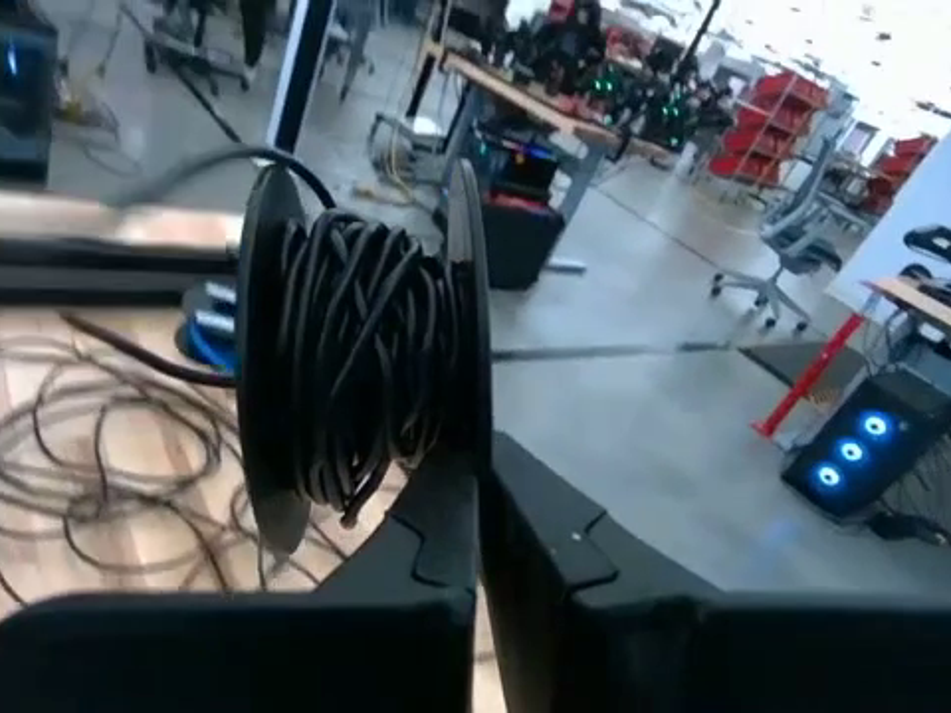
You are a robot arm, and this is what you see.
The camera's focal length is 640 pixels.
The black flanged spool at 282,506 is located 3.6 cm from the end effector's fingertips.
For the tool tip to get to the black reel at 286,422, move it 3.3 cm to the left, 0.5 cm up and 0.3 cm forward.
